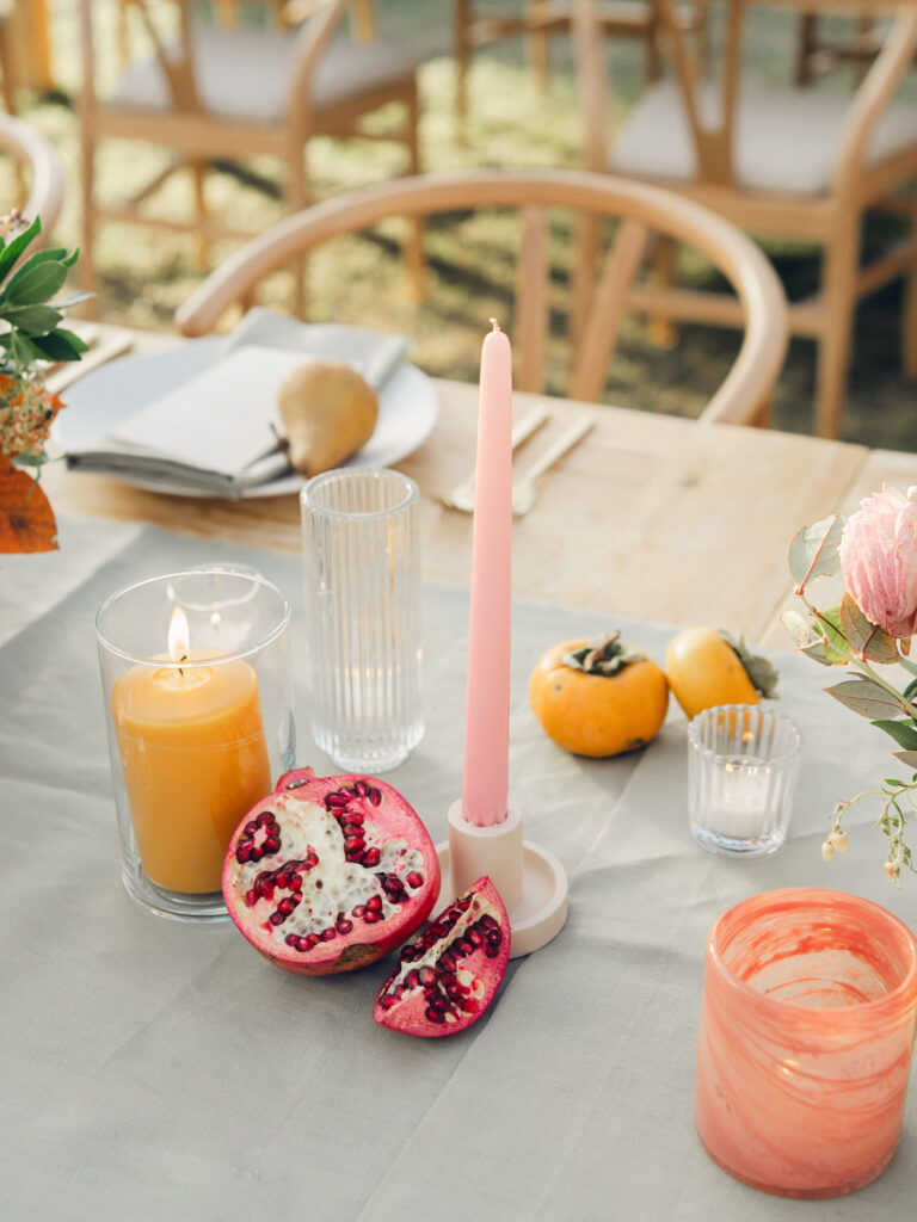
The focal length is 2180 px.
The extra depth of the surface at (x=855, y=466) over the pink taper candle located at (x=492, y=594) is 0.49 metres.
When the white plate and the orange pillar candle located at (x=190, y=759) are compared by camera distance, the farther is the white plate.
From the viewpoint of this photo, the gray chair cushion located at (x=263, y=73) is 3.09 metres away.
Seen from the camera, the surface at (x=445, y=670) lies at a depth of 1.26 metres.
